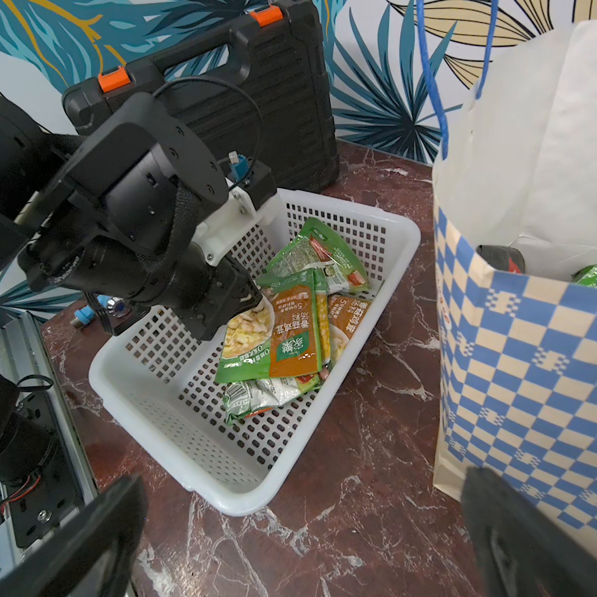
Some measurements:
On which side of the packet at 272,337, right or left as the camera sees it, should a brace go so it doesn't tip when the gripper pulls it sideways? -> Right
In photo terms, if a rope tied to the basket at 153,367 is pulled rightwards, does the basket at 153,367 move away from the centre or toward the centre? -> Toward the centre
